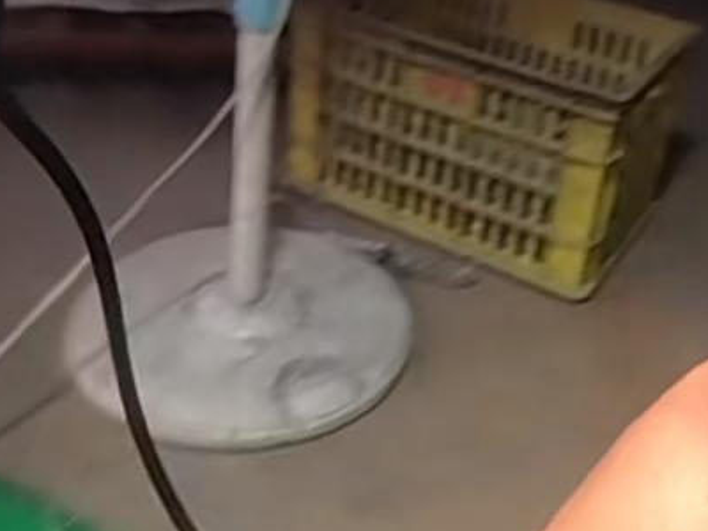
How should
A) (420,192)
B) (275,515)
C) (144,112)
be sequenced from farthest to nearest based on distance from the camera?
(144,112) > (420,192) > (275,515)

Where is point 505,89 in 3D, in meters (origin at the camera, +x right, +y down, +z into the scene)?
(0.178, -0.206, 1.152)

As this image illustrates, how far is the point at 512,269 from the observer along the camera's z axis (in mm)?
1286

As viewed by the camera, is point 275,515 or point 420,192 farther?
point 420,192

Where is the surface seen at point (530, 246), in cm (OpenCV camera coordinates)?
(22.3, -2.3, 125.4)

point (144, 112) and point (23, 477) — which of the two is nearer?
point (23, 477)

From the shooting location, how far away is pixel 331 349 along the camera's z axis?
1.13 meters

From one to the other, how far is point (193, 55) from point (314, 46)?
0.804 ft

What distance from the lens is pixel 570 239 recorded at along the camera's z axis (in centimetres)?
120.2

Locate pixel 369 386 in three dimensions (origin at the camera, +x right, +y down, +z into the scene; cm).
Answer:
(2.0, 12.6, 110.6)

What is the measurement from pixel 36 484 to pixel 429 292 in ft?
1.56

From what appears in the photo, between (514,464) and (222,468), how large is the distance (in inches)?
11.23

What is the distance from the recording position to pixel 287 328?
1137 millimetres

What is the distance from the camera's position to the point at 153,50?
4.735 feet

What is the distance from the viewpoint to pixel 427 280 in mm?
1270

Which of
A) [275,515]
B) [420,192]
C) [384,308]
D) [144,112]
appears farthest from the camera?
[144,112]

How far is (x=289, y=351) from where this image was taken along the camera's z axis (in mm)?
1120

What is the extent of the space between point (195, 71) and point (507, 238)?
1.697 ft

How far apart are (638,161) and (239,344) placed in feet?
1.96

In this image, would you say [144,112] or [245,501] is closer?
[245,501]

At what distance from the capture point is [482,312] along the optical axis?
48.53 inches

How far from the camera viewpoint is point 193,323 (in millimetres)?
1135

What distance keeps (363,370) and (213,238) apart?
0.922ft
